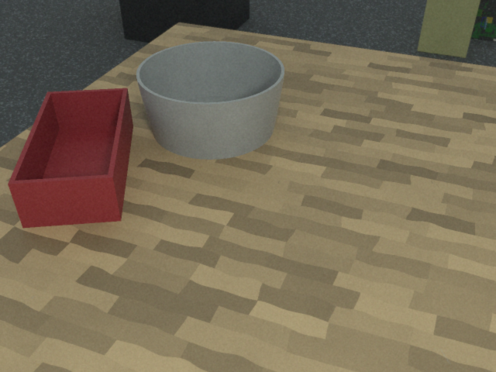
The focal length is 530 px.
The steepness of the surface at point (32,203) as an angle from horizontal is 90°.
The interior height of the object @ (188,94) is 50 millimeters.
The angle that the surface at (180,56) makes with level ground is 84°.
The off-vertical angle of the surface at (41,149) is 0°.
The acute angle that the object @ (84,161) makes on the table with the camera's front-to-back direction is 6°.
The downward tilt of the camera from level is 37°.
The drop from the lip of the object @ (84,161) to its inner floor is 34 millimeters.
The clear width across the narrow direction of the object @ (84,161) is 59 millimeters.
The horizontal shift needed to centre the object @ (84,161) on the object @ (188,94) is 117 millimeters.
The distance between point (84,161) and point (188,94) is 128 millimeters.
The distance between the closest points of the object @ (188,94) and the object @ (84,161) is 11 millimeters.
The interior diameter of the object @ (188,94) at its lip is 115 millimeters.
